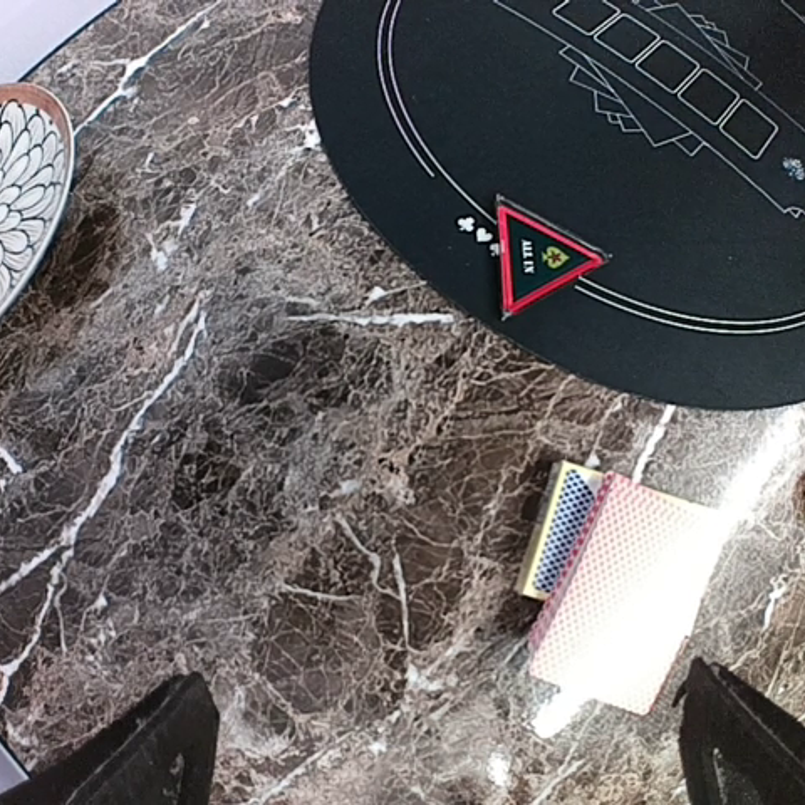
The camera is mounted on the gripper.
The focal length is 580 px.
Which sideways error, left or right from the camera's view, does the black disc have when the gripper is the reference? right
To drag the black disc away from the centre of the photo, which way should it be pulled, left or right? right
